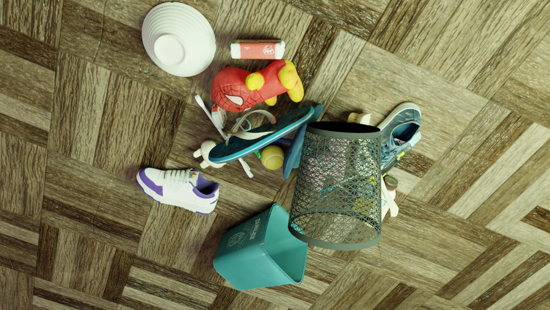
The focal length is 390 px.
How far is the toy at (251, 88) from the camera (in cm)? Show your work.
Opposite edges: (210, 95), (302, 82)
Real size parallel to the image plane ≈ 21.6 cm
Size in the image = sqrt((302 - 210)^2 + (95 - 82)^2) = 93 px
Distance = focal length * real size / size in the image = 390 * 21.6 / 93 = 90.6 cm
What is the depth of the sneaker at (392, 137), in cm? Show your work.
Opposite edges: (351, 112), (388, 171)
Real size parallel to the image plane ≈ 17.5 cm
Size in the image = sqrt((388 - 351)^2 + (171 - 112)^2) = 70 px
Distance = focal length * real size / size in the image = 390 * 17.5 / 70 = 97.5 cm
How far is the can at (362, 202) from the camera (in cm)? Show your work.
Opposite edges: (369, 181), (361, 214)
Real size parallel to the image plane ≈ 9.3 cm
Size in the image = sqrt((369 - 361)^2 + (214 - 181)^2) = 34 px
Distance = focal length * real size / size in the image = 390 * 9.3 / 34 = 106.7 cm
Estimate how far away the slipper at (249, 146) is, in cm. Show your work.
Opposite edges: (208, 158), (313, 112)
Real size parallel to the image plane ≈ 27.3 cm
Size in the image = sqrt((313 - 208)^2 + (158 - 112)^2) = 115 px
Distance = focal length * real size / size in the image = 390 * 27.3 / 115 = 92.6 cm
